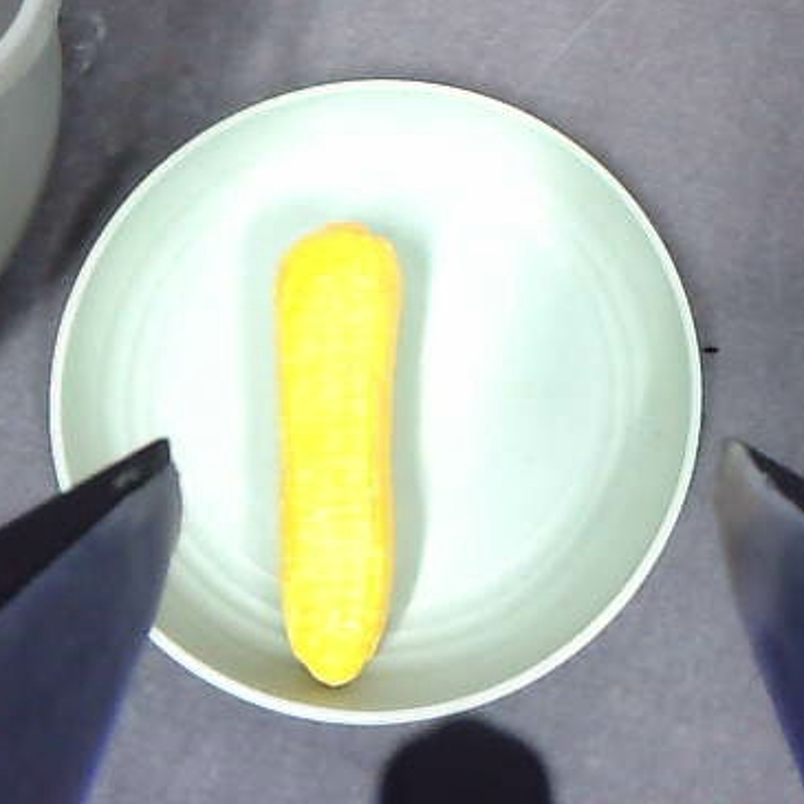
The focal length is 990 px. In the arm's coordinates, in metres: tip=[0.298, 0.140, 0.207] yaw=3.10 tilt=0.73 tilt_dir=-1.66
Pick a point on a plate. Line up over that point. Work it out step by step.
Plate: pixel (567, 384)
Where the gripper would land: (417, 570)
Gap right in the picture ≈ 0.049 m
Gap up in the picture ≈ 0.060 m
Picture right, in the arm's axes = (cos(yaw), sin(yaw)) = (cos(3.10), sin(3.10)) = (-0.999, 0.042)
Picture up, in the arm's axes = (-sin(yaw), cos(yaw)) = (-0.042, -0.999)
Move = gap right × picture right + gap up × picture up = 0.049 × (-0.999, 0.042) + 0.060 × (-0.042, -0.999) = (-0.051, -0.058) m
Goal = tip + move = (0.298, 0.140) + (-0.051, -0.058) = (0.247, 0.082) m
Length of the move = √((-0.051)² + (-0.058)²) = 0.077 m
Lined up to begin with (within 0.02 m)? 0.077 ≥ 0.02, so no
